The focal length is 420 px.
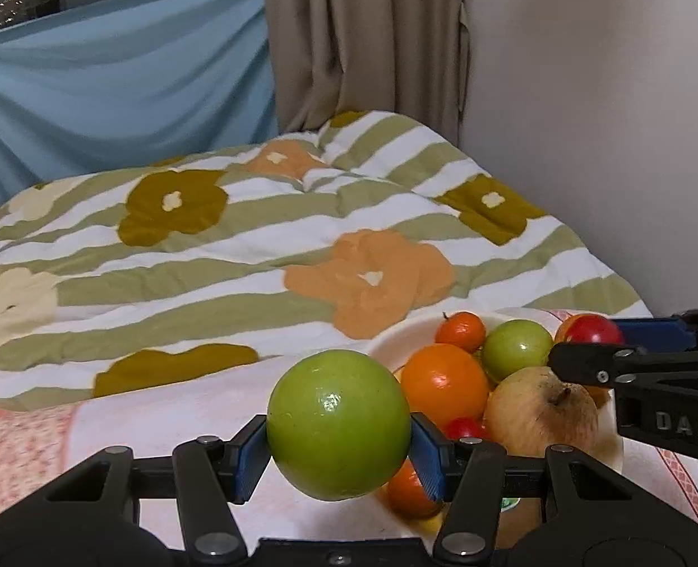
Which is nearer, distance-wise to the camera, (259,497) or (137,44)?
(259,497)

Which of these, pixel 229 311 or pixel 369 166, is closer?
pixel 229 311

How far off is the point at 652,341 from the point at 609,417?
0.117 m

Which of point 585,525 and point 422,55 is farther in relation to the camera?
point 422,55

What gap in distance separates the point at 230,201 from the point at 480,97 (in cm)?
91.8

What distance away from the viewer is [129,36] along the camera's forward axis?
1.022 meters

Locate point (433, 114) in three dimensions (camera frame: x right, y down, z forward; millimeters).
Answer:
(296, -600, 1374)

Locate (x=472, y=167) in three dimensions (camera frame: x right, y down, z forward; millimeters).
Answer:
(306, -295, 990)

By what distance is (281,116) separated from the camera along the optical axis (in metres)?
1.244

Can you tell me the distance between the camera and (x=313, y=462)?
0.386 ft

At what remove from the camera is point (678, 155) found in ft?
2.129

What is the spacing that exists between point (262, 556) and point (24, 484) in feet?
1.008

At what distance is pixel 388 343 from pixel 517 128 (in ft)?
3.565

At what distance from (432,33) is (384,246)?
2.982 feet

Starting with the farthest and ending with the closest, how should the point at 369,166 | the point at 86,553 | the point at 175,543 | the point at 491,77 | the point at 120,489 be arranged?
the point at 491,77 → the point at 369,166 → the point at 175,543 → the point at 120,489 → the point at 86,553

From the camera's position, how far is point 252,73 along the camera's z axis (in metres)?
1.263

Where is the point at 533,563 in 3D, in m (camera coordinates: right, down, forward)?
(0.029, 0.042, 0.049)

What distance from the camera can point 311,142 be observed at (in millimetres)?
1181

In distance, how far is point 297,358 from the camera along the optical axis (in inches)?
14.41

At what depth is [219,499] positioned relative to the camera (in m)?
0.073

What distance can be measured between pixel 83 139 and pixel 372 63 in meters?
0.960

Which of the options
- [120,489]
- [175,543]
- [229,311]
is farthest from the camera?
[229,311]

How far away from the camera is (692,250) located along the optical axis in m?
0.668
